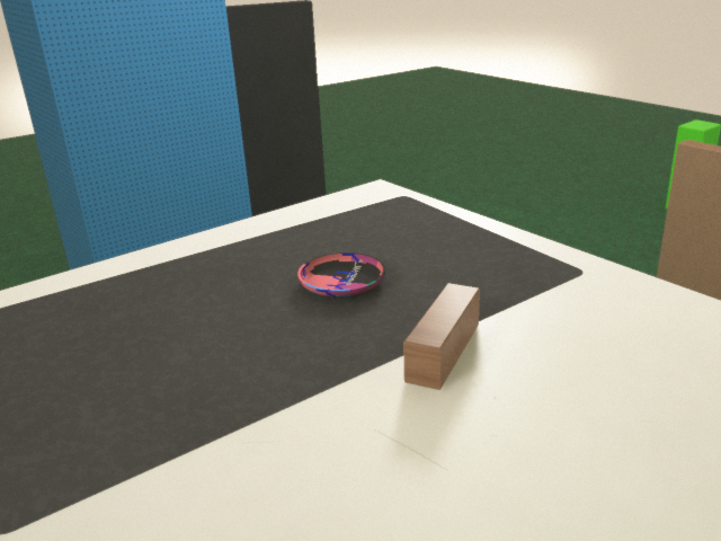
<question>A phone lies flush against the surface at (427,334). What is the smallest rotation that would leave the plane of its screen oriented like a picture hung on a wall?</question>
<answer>Approximately 90°.</answer>
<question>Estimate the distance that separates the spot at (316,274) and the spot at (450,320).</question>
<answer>Approximately 6 inches.</answer>
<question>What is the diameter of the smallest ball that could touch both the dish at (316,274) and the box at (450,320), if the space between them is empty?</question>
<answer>Approximately 2 inches.</answer>
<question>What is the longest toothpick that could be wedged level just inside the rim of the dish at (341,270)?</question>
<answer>Approximately 2 inches.</answer>
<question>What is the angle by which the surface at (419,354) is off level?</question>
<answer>Approximately 90°.</answer>
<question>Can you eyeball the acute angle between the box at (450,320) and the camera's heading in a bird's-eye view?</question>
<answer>Approximately 27°.</answer>
